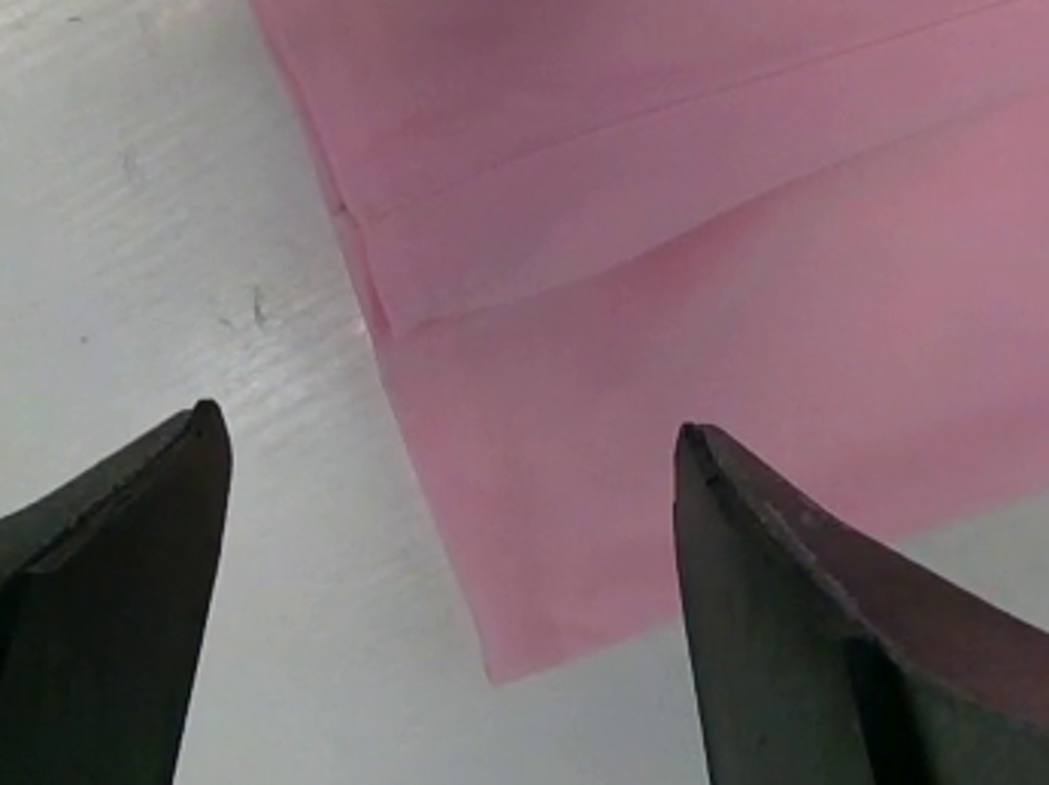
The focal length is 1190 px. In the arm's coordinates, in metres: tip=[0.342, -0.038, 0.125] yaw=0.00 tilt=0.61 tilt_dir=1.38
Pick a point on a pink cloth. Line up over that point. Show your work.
Pink cloth: at (868, 22)
Going straight down, the gripper lands at: (404, 239)
Gap right in the image ≈ 0.101 m
Gap up in the image ≈ 0.047 m
Image right, in the arm's axes = (cos(yaw), sin(yaw)) = (cos(0.00), sin(0.00)) = (1.000, 0.000)
Image up, in the arm's axes = (-sin(yaw), cos(yaw)) = (0.000, 1.000)
Move = gap right × image right + gap up × image up = 0.101 × (1.000, 0.000) + 0.047 × (0.000, 1.000) = (0.101, 0.047) m
New position = tip + move = (0.342, -0.038) + (0.101, 0.047) = (0.443, 0.009) m
Length of the move = √(0.101² + 0.047²) = 0.111 m
Lined up already (within 0.02 m)? 0.111 ≥ 0.02, so no
